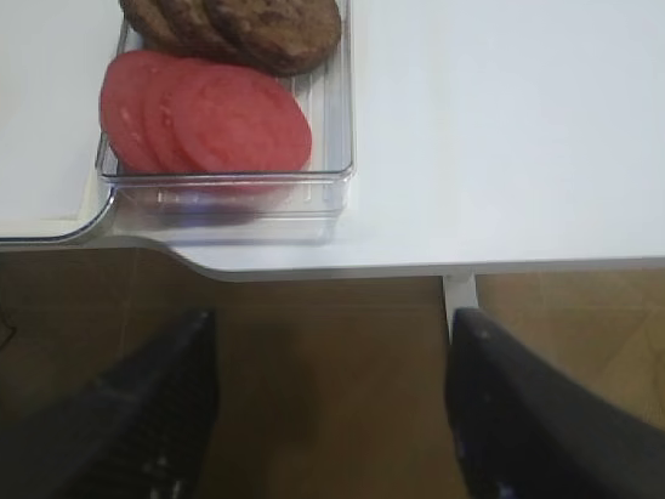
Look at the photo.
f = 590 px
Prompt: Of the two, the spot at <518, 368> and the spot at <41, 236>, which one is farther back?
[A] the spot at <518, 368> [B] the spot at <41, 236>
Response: B

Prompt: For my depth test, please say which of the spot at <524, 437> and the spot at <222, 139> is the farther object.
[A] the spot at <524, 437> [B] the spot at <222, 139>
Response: B

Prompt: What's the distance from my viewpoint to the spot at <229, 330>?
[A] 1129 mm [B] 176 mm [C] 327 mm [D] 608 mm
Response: A

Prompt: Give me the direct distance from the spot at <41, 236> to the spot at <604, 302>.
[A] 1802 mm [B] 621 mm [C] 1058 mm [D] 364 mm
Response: C

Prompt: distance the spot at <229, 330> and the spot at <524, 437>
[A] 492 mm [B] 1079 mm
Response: B

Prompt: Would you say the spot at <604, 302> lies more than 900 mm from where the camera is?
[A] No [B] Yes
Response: B

